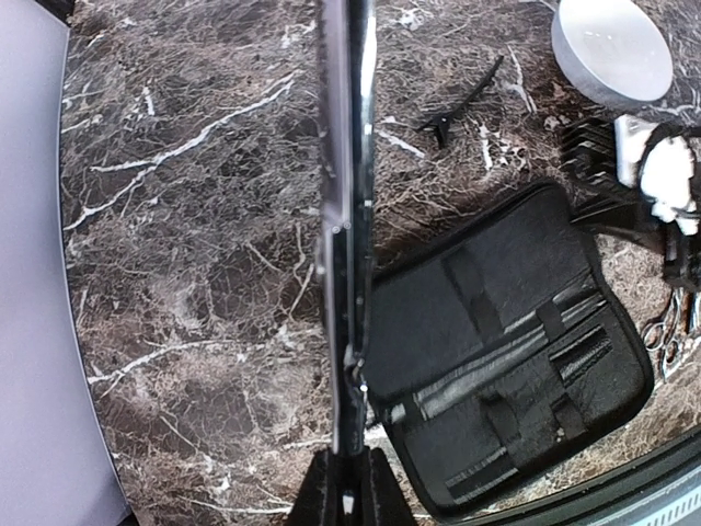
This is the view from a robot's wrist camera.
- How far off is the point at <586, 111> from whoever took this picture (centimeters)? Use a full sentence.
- The camera sees the point at <586, 111> at a depth of 27.4 cm.
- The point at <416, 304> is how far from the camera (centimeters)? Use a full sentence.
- Looking through the camera, the point at <416, 304> is about 27.7 cm away.
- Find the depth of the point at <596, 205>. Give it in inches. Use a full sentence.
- The depth of the point at <596, 205> is 8.9 in.
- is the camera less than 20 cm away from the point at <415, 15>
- Nope
